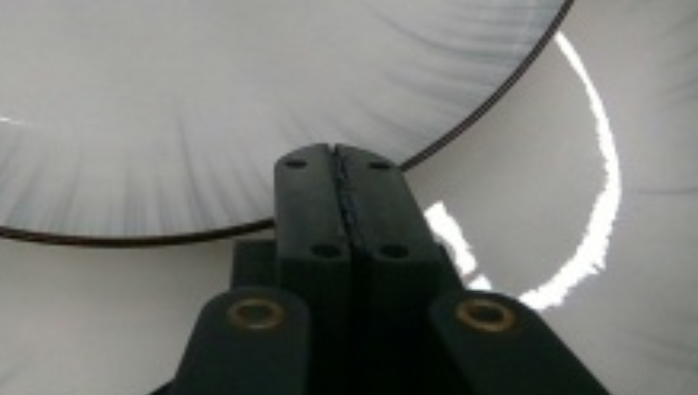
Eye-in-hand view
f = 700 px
1. Which one's further back, the surface at x=301, y=27 or the surface at x=552, y=367?
surface at x=301, y=27
2. Where along the depth axis is the surface at x=575, y=164, counting from the camera, in centimetres?
13.9
3. need distance the surface at x=575, y=164 to the surface at x=403, y=351
Use centimetres.
7.7
4. Can you tell me which is farther away, the surface at x=368, y=52 or the surface at x=307, y=345?
surface at x=368, y=52
